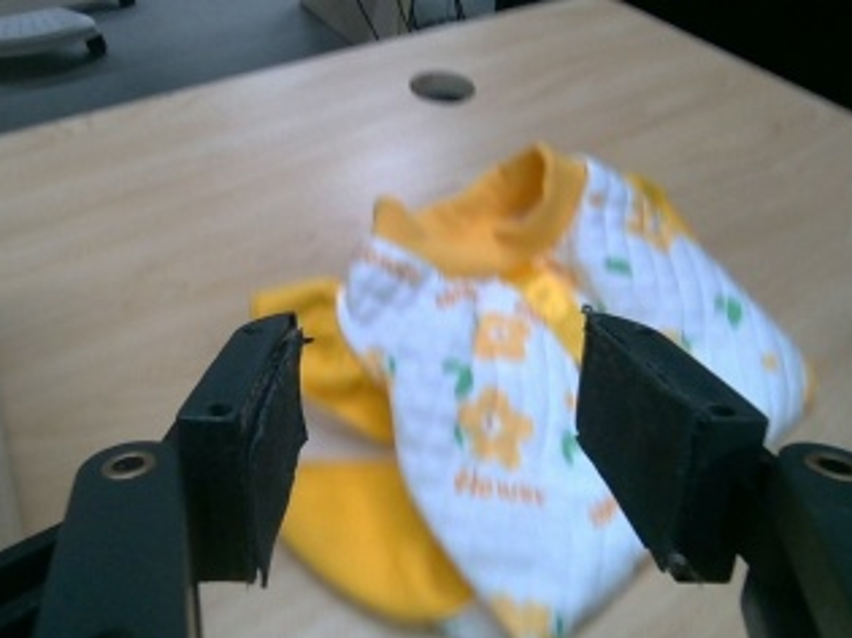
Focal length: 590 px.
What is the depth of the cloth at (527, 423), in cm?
22.3
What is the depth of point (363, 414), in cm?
23.9
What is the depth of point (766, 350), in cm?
25.0
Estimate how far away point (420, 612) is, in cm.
19.3
